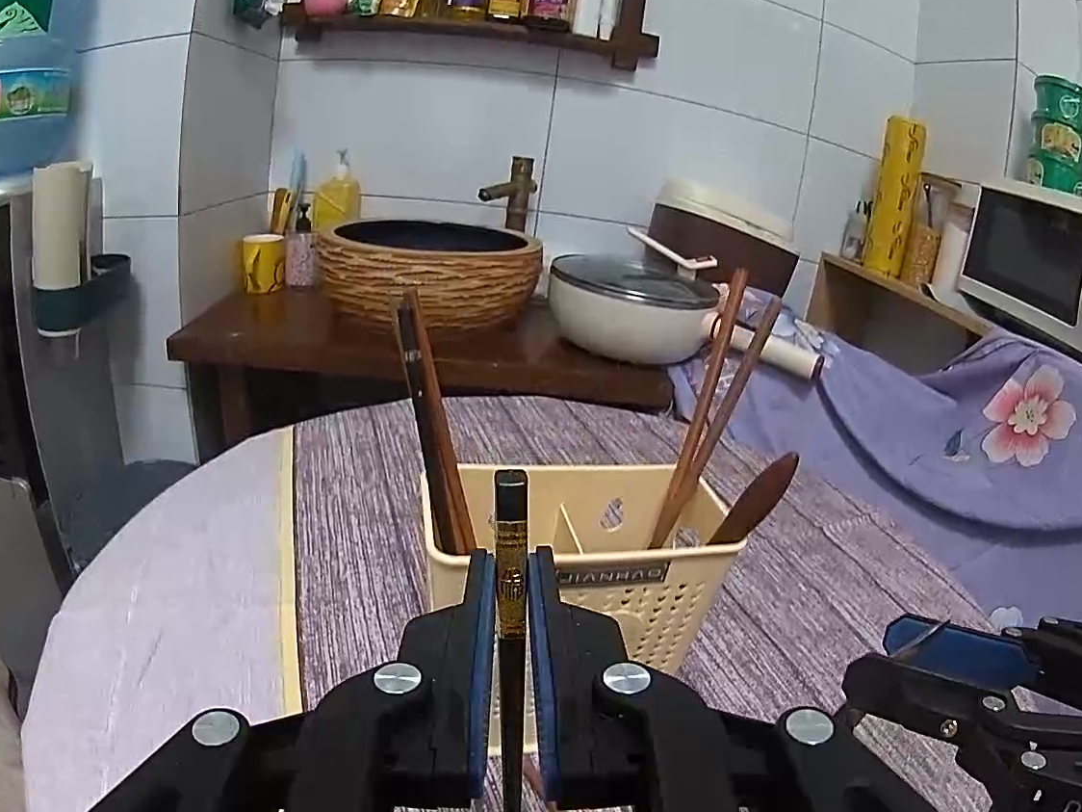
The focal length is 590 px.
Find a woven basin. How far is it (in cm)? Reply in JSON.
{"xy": [433, 270], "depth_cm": 81.6}
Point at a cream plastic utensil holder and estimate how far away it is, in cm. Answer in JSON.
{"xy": [616, 593], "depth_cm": 24.3}
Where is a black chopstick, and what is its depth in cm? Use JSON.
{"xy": [511, 632], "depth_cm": 11.4}
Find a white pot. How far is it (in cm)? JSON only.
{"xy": [636, 318], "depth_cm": 83.8}
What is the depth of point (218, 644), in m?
0.328
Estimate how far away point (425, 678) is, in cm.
8.0
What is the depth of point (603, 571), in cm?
23.5
